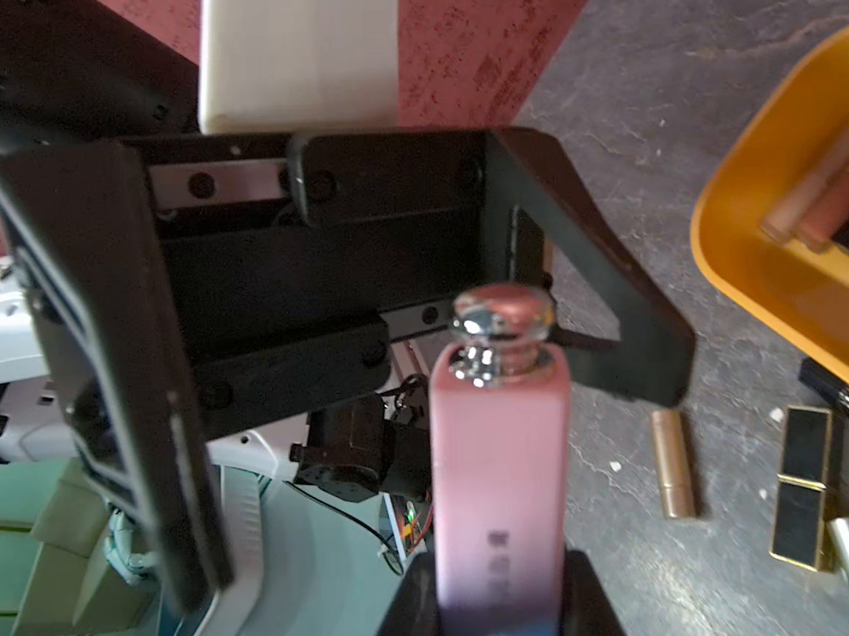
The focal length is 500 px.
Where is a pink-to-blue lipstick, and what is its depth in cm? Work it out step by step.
Location: (500, 449)
Opposite edges: (433, 518), (563, 518)
Span in pixels = 563 - 433 = 130 px
Real span ≈ 1.9 cm
Distance from the camera = focal length · real span / span in pixels = 500 · 1.9 / 130 = 7.3 cm
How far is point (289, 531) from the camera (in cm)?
70.3
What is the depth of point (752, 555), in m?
0.282
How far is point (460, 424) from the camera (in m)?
0.071
